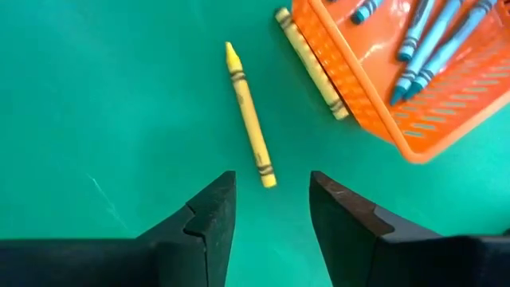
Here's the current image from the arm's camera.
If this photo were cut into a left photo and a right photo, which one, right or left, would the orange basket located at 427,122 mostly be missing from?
left
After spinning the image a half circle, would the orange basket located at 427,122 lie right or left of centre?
left
